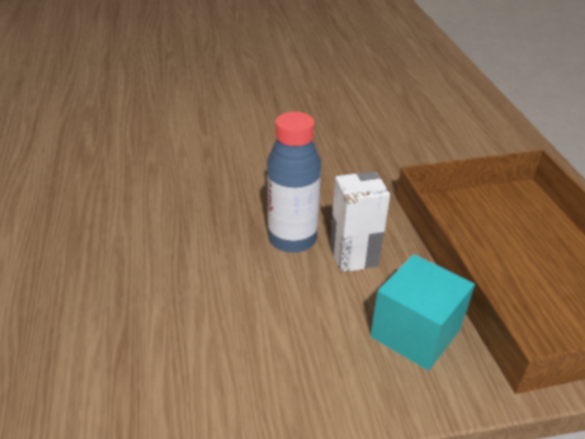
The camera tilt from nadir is 51°.
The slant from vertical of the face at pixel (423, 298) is 90°.
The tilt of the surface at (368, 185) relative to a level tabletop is 0°.
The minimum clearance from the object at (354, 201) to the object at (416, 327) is 4 cm.
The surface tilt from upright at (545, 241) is 90°.
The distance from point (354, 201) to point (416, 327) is 11 cm.
